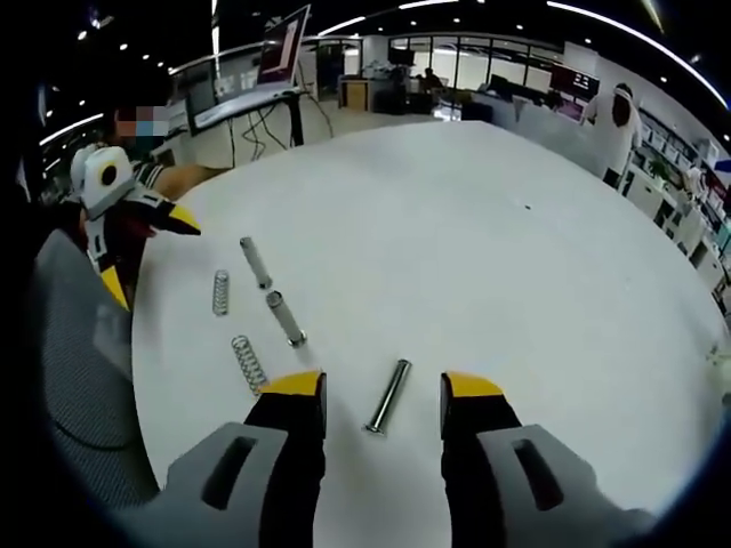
If you measured from the camera, would the surface at (448,316) or the surface at (551,207) be closer? Use a full sentence. Answer: From the camera's viewpoint, the closer of the surface at (448,316) and the surface at (551,207) is the surface at (448,316).
If you measured from the camera, would the surface at (480,79) or the surface at (276,182) be closer? Use a full sentence. Answer: From the camera's viewpoint, the closer of the surface at (480,79) and the surface at (276,182) is the surface at (276,182).
If you measured from the camera, would the surface at (415,400) or the surface at (276,222) be closer? Use a full sentence. Answer: From the camera's viewpoint, the closer of the surface at (415,400) and the surface at (276,222) is the surface at (415,400).
What's the depth to the surface at (436,241)? Roughly is fine. Use a full sentence. Answer: Seen from the camera, the surface at (436,241) lies at a depth of 11 inches.
Find the real distance, not the image one, between the surface at (448,316) and the surface at (276,222). Roughly is fine. Use a full sentence. Answer: A string stretched from the surface at (448,316) to the surface at (276,222) would measure 10 inches.
